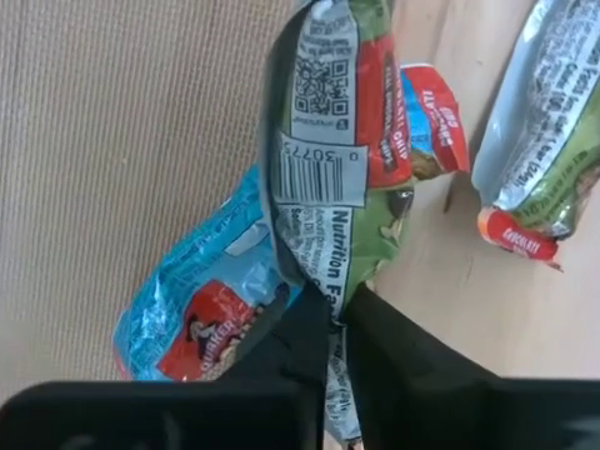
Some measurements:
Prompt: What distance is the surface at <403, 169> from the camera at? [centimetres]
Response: 8.6

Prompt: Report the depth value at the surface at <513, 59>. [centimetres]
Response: 12.5

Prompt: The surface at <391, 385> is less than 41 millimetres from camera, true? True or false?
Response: False

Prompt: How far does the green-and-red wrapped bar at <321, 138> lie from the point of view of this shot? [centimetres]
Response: 8.3

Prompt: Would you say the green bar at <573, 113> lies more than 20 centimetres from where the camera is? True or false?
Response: False

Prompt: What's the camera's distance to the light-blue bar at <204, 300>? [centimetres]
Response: 11.2

